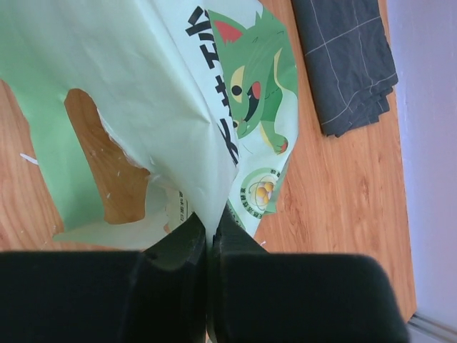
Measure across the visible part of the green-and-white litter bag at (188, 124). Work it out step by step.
Real size ≈ 20.7 cm
Opposite edges: (30, 124), (297, 124)
Size in the image = 297 - 30 = 267 px
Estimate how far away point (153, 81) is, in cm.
10.5
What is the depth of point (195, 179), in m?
0.112
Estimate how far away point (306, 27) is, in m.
0.363
